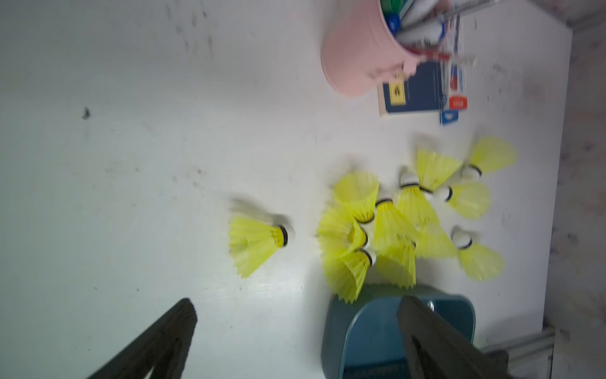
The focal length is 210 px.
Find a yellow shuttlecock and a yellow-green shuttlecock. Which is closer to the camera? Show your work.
Yellow shuttlecock: at (356, 188), depth ≈ 29.5 cm
Yellow-green shuttlecock: at (466, 196), depth ≈ 36.5 cm
Depths: 29.5 < 36.5
Closer to the camera: yellow shuttlecock
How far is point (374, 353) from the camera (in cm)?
34.7
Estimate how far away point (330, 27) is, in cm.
29.5
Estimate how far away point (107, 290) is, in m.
0.226
